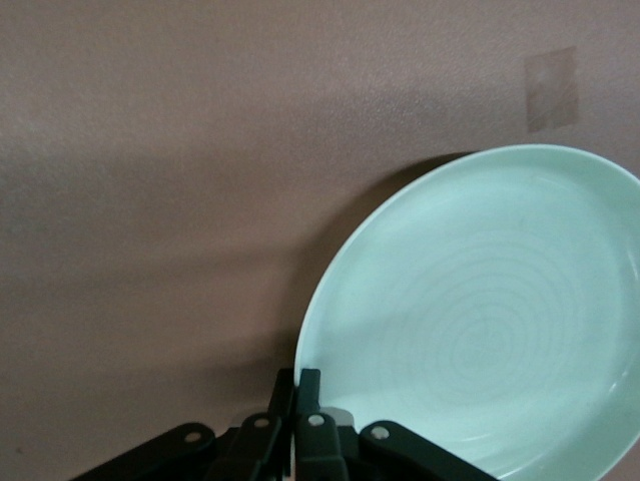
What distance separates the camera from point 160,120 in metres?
0.13

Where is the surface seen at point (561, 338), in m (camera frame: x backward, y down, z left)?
(-0.183, 0.047, -0.116)

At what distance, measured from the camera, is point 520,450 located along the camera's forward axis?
0.627ft

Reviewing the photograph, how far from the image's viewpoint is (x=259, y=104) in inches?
5.31

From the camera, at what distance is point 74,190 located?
5.15 inches

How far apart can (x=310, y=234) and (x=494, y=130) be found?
3.30 inches

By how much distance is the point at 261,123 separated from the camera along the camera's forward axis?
136mm

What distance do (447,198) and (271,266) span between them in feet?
0.24

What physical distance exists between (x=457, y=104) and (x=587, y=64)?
58 mm

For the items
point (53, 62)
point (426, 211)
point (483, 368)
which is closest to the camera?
point (53, 62)

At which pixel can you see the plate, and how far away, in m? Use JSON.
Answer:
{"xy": [481, 321], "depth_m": 0.173}

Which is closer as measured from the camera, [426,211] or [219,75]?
[219,75]

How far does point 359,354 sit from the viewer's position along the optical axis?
16.4cm

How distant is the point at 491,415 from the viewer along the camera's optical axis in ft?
0.61

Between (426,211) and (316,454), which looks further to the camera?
(426,211)

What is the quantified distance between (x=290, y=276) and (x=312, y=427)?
58 mm

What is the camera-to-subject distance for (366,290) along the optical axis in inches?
6.18

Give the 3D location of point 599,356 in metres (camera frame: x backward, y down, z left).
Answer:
(-0.188, 0.057, -0.138)
